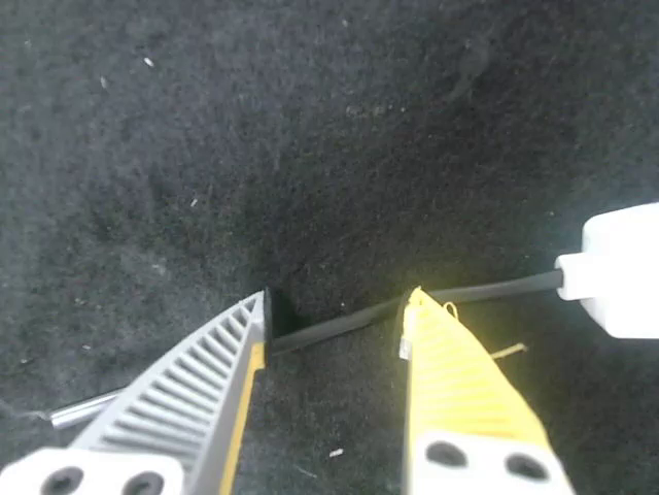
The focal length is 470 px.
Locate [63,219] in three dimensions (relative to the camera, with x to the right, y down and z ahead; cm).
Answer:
(-7.7, -0.6, 14.2)

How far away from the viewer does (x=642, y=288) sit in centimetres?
11.9

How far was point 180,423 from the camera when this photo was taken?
3.20 inches

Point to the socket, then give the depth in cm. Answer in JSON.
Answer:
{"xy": [623, 268], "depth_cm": 12.0}

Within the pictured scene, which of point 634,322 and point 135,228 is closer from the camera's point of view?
point 634,322

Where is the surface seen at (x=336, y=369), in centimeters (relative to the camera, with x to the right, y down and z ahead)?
(0.6, 4.0, 14.7)

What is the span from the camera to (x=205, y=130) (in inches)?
5.41

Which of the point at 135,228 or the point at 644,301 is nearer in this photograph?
the point at 644,301

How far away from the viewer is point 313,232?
142 millimetres

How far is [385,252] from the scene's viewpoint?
14.3 cm

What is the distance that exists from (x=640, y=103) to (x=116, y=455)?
0.516 ft

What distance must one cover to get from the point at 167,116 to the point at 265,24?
3.8 centimetres

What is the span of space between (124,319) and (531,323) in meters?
0.125

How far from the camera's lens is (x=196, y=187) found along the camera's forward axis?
140 millimetres

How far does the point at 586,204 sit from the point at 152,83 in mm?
132

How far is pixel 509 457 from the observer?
7.2cm

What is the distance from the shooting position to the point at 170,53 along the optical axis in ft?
0.440
